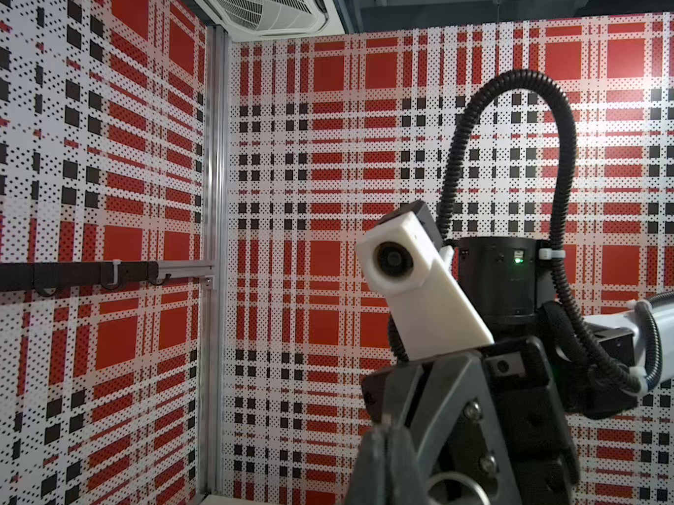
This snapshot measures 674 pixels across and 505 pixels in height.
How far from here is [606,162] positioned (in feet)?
1.886

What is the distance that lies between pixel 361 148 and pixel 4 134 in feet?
1.686

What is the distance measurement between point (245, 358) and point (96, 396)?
270 mm

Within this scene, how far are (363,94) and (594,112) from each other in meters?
0.459

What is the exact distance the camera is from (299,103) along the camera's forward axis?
75.1cm

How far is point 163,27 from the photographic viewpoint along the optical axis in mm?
663

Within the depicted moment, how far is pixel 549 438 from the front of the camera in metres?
0.141

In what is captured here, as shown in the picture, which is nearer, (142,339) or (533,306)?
(533,306)

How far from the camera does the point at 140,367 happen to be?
649mm

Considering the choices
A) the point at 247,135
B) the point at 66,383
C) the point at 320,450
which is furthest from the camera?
the point at 247,135

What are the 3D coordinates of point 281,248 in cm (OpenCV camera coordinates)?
(-11.6, -0.7, 76.3)

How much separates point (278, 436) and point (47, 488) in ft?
1.215

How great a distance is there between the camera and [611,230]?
572mm

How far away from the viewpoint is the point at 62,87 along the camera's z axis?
50.7 centimetres

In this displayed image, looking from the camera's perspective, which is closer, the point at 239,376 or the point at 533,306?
the point at 533,306

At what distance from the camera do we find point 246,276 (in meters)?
0.785

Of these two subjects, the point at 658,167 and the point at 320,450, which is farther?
the point at 320,450

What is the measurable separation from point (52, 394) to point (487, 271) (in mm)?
600

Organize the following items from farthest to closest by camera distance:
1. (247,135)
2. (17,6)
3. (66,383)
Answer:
(247,135) → (66,383) → (17,6)

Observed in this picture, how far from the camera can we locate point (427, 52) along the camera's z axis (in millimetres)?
669

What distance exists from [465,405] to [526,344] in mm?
46

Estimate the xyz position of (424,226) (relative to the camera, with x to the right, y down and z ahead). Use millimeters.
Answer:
(46, -12, 167)

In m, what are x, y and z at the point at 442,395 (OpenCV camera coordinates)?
(0.044, 0.056, 0.132)
